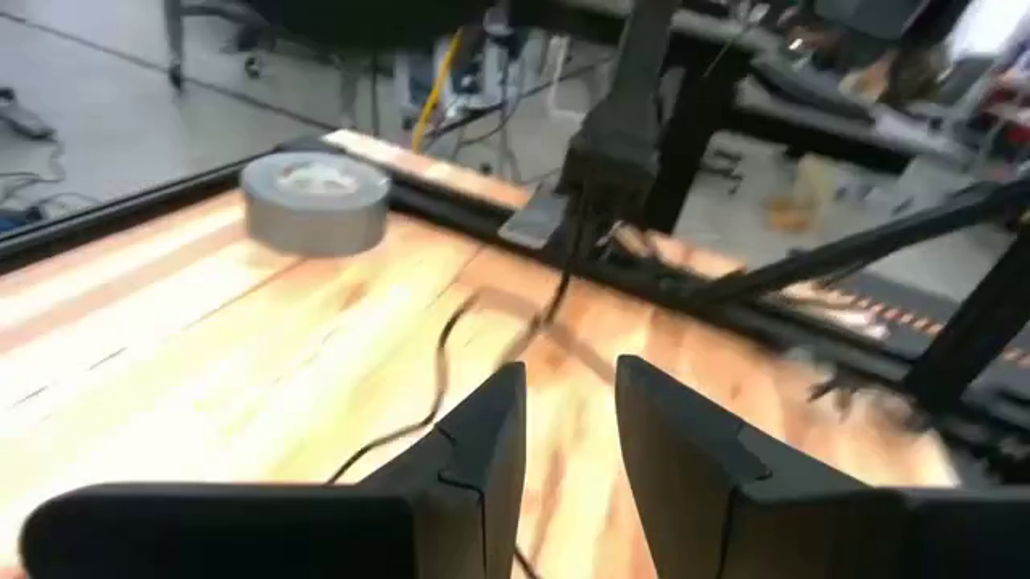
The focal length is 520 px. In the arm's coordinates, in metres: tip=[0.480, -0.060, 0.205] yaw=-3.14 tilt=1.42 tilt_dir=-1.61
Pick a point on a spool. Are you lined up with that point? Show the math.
Spool: at (316, 193)
Going straight down, the gripper lands: below the picture
Gap right in the picture ≈ -0.172 m
Gap up in the picture ≈ 0.378 m
Picture right, in the arm's axes = (cos(yaw), sin(yaw)) = (cos(-3.14), sin(-3.14)) = (-1.000, -0.002)
Picture up, in the arm's axes = (-sin(yaw), cos(yaw)) = (0.002, -1.000)
Move = gap right * picture right + gap up * picture up = -0.172 * (-1.000, -0.002) + 0.378 * (0.002, -1.000) = (0.173, -0.378) m
New position = tip + move = (0.480, -0.060) + (0.173, -0.378) = (0.653, -0.438) m
Length of the move = sqrt(0.173^2 + (-0.378)^2) = 0.416 m
Lined up (within 0.02 m)? 0.416 >= 0.02, so no
